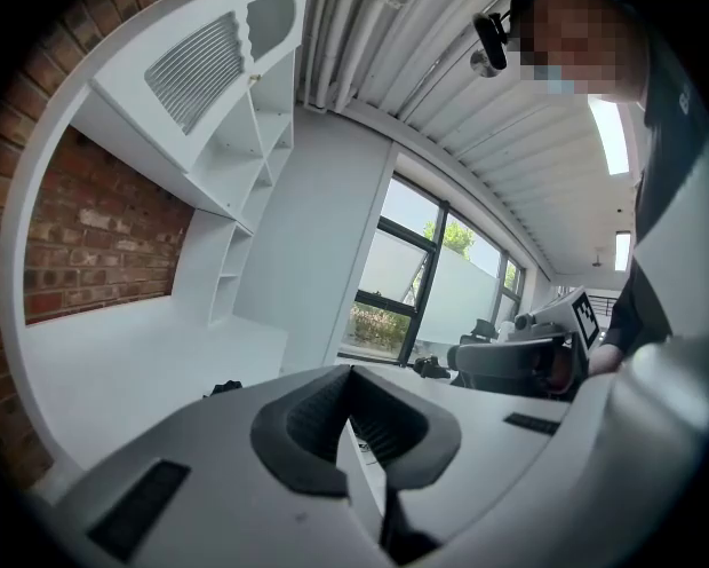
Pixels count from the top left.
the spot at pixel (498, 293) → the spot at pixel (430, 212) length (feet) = 6.6
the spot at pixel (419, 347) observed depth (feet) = 6.8
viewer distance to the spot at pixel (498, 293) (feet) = 8.4
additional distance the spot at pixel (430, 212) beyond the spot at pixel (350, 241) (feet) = 2.0
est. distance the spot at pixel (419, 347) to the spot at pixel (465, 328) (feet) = 3.0
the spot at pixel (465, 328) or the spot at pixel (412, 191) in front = spot at pixel (412, 191)
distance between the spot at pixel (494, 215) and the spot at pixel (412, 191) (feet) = 4.3
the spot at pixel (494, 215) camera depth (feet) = 6.5
